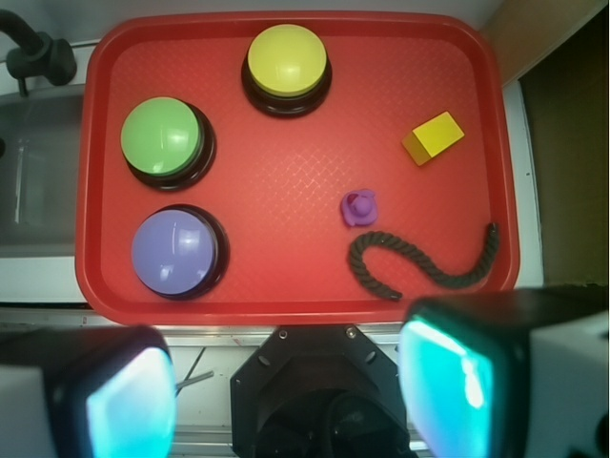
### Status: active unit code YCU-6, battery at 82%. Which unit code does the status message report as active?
The active unit code is YCU-6.

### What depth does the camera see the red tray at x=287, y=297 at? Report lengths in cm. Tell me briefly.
The range from the camera to the red tray at x=287, y=297 is 28.7 centimetres.

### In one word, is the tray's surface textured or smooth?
Textured

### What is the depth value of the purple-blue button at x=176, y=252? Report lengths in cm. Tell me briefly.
Measured from the camera, the purple-blue button at x=176, y=252 is 25.2 centimetres away.

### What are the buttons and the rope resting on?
A red tray

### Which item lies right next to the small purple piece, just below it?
The dark rope

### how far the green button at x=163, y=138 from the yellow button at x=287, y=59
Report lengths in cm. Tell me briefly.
Going straight from the green button at x=163, y=138 to the yellow button at x=287, y=59 covers 13.0 centimetres.

